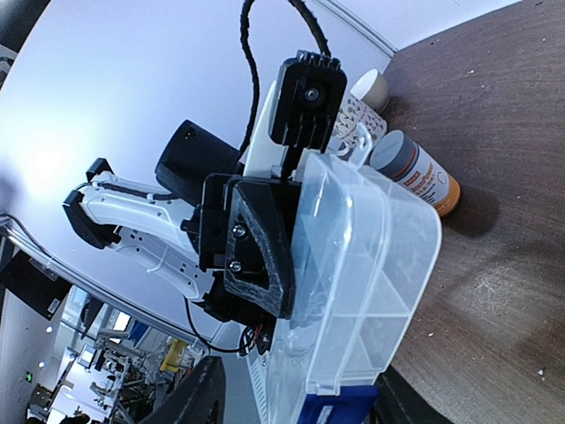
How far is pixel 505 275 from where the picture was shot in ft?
0.70

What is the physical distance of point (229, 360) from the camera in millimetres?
627

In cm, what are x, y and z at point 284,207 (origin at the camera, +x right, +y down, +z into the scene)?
(-0.1, -0.2, 17.1)

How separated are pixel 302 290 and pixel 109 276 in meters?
0.79

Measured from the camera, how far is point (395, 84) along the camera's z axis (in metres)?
0.62

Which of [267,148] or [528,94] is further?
[528,94]

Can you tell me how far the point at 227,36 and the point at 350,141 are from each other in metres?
0.44

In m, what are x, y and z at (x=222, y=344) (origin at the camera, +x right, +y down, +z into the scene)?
(-0.171, 0.353, 0.725)

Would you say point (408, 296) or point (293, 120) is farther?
point (293, 120)

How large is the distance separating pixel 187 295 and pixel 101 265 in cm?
37.3

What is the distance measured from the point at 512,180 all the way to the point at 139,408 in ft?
14.76

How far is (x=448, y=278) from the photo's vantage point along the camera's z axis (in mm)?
273

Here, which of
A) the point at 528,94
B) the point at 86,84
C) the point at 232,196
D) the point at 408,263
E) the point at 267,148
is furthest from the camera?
the point at 86,84

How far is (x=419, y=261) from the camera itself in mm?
60

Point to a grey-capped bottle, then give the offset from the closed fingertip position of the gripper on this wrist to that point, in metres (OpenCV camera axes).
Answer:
[415, 171], offset (0.129, -0.093, 0.192)

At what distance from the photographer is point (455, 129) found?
371 mm

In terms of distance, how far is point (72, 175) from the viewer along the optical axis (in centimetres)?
64.2

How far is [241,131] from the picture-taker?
0.73 m
